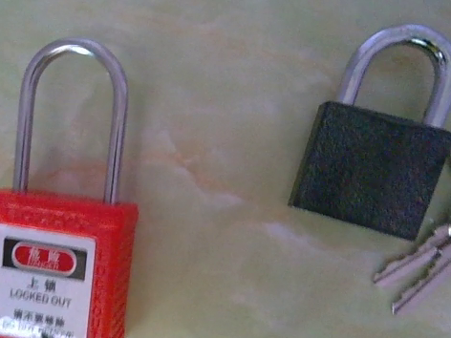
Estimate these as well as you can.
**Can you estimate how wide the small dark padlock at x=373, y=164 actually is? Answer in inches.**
1.3 inches

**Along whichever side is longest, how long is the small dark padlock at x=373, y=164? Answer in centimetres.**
5.2 centimetres

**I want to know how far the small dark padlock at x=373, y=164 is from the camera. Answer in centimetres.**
9.0 centimetres

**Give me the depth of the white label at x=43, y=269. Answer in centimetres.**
9.6 centimetres

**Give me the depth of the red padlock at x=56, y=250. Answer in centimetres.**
9.5 centimetres

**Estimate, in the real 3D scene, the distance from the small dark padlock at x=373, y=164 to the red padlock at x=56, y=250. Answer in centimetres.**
8.1 centimetres

